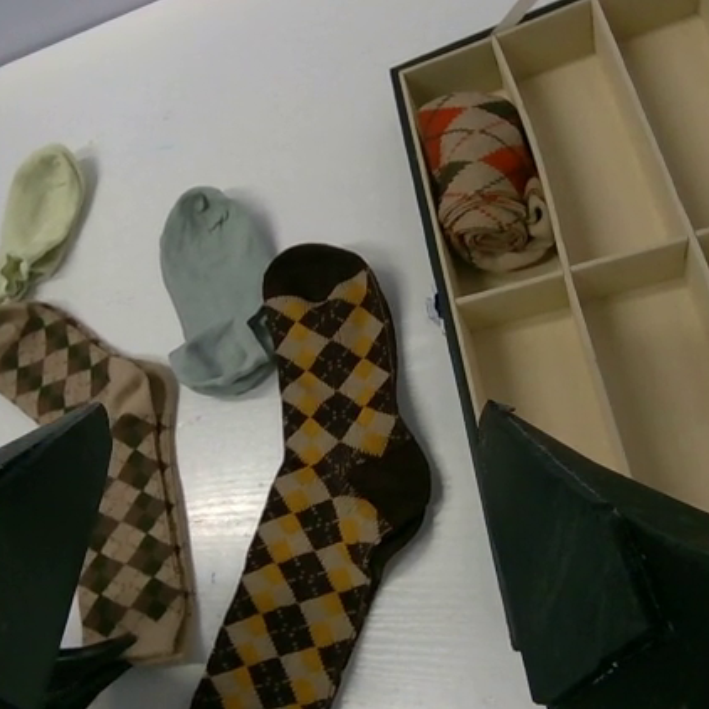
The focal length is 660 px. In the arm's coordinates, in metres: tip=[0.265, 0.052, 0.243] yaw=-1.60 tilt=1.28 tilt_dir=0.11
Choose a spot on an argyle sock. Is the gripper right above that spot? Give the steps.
Argyle sock: pixel (351, 489)
Spot straight below the gripper: (495, 525)
Gap right in the picture ~ -0.076 m
Gap up in the picture ~ 0.021 m
Picture right, in the arm's axes = (cos(yaw), sin(yaw)) = (cos(-1.60), sin(-1.60)) = (-0.029, -1.000)
Picture up, in the arm's axes = (-sin(yaw), cos(yaw)) = (1.000, -0.029)
Move = gap right * picture right + gap up * picture up = -0.076 * (-0.029, -1.000) + 0.021 * (1.000, -0.029) = (0.023, 0.075) m
New position = tip + move = (0.265, 0.052) + (0.023, 0.075) = (0.288, 0.127) m
Distance to move = sqrt(0.023**2 + 0.075**2) = 0.078 m
Lined up (within 0.02 m)? 0.078 >= 0.02, so no
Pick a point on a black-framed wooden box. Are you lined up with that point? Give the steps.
Black-framed wooden box: pixel (667, 346)
Spot straight below the gripper: (495, 525)
Gap right in the picture ~ 0.097 m
Gap up in the picture ~ 0.086 m
Picture right, in the arm's axes = (cos(yaw), sin(yaw)) = (cos(-1.60), sin(-1.60)) = (-0.029, -1.000)
Picture up, in the arm's axes = (-sin(yaw), cos(yaw)) = (1.000, -0.029)
Move = gap right * picture right + gap up * picture up = 0.097 * (-0.029, -1.000) + 0.086 * (1.000, -0.029) = (0.083, -0.099) m
New position = tip + move = (0.265, 0.052) + (0.083, -0.099) = (0.348, -0.047) m
Distance to move = sqrt(0.083**2 + (-0.099)**2) = 0.129 m
Lined up (within 0.02 m)? 0.129 >= 0.02, so no
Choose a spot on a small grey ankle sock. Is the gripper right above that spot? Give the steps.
Small grey ankle sock: pixel (217, 254)
Spot straight below the gripper: (495, 525)
Gap right in the picture ~ -0.176 m
Gap up in the picture ~ 0.194 m
Picture right, in the arm's axes = (cos(yaw), sin(yaw)) = (cos(-1.60), sin(-1.60)) = (-0.029, -1.000)
Picture up, in the arm's axes = (-sin(yaw), cos(yaw)) = (1.000, -0.029)
Move = gap right * picture right + gap up * picture up = -0.176 * (-0.029, -1.000) + 0.194 * (1.000, -0.029) = (0.199, 0.170) m
New position = tip + move = (0.265, 0.052) + (0.199, 0.170) = (0.464, 0.222) m
Distance to move = sqrt(0.199**2 + 0.170**2) = 0.262 m
Lined up (within 0.02 m)? 0.262 >= 0.02, so no
